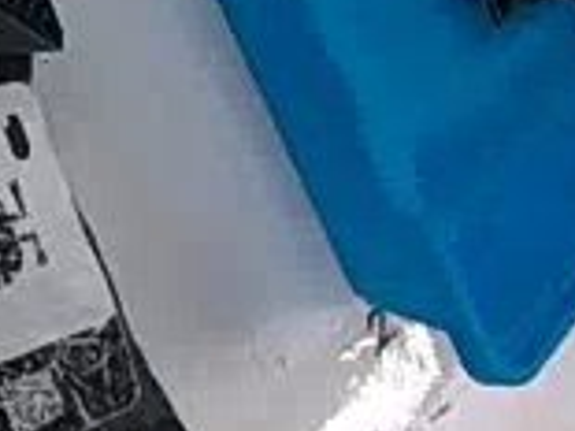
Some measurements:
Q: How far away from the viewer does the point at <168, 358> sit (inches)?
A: That's 10.7 in.
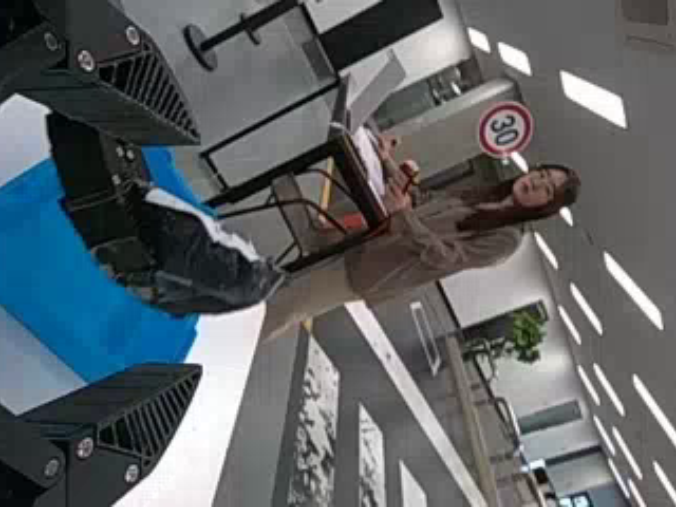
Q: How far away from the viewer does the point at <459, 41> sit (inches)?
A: That's 267.9 in.
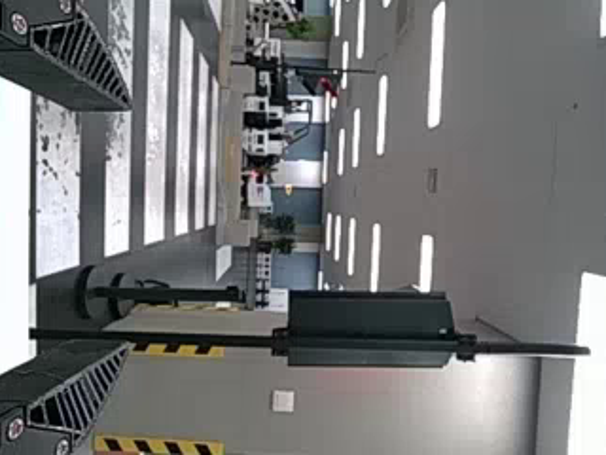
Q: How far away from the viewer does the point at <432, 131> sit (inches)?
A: That's 181.4 in.
